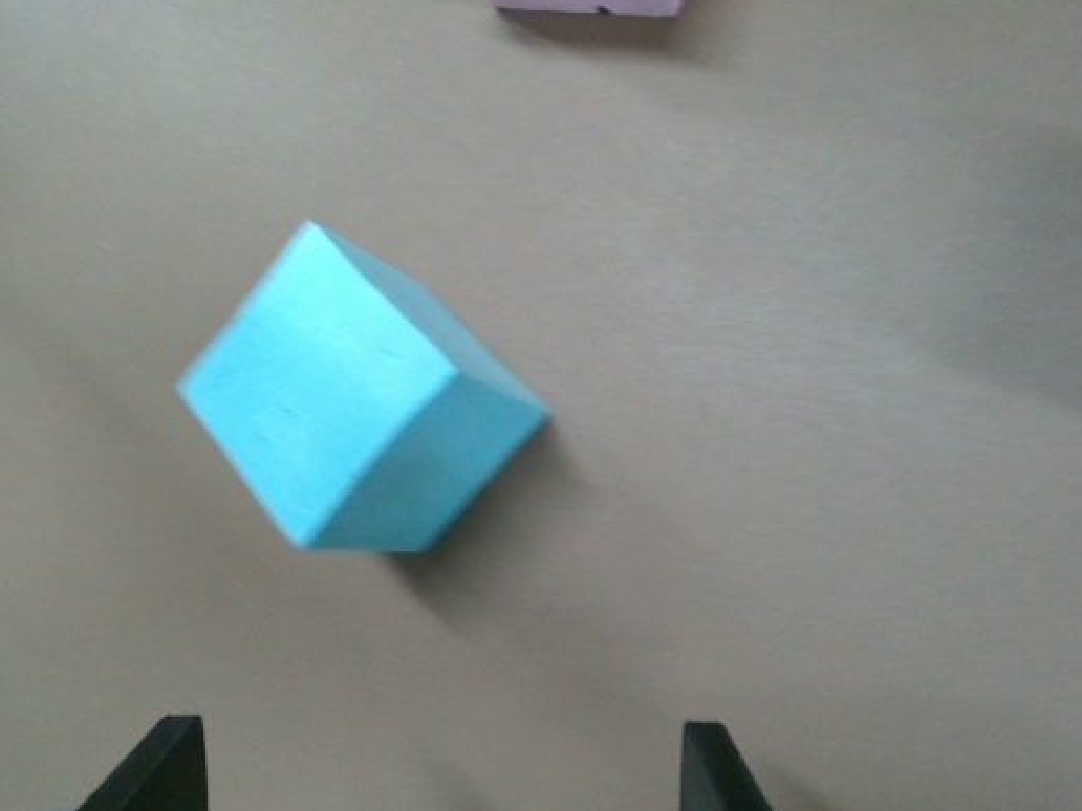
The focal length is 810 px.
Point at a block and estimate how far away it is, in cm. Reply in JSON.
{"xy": [361, 413], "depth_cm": 19.5}
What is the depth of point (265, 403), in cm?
20.8
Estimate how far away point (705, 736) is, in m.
0.14
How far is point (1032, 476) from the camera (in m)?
0.19
